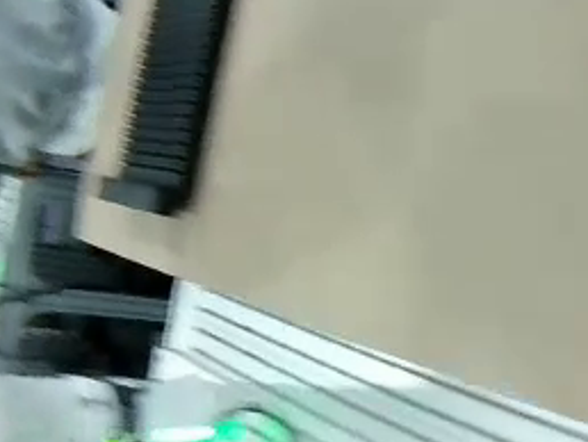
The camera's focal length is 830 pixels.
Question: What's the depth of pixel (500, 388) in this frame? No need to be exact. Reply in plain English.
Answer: In camera coordinates, pixel (500, 388) has a depth of 55 centimeters.

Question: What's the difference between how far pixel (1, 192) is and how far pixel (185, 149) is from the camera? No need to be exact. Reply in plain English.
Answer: The range offset of pixel (1, 192) beyond pixel (185, 149) is 119 centimeters.

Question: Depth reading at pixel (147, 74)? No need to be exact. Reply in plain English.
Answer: The photo places pixel (147, 74) at a depth of 100 centimeters.

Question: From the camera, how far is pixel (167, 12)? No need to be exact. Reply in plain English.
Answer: In camera coordinates, pixel (167, 12) has a depth of 98 centimeters.

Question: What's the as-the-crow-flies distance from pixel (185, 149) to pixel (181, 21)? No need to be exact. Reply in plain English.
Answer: Straight-line distance, pixel (185, 149) to pixel (181, 21): 17 centimeters.

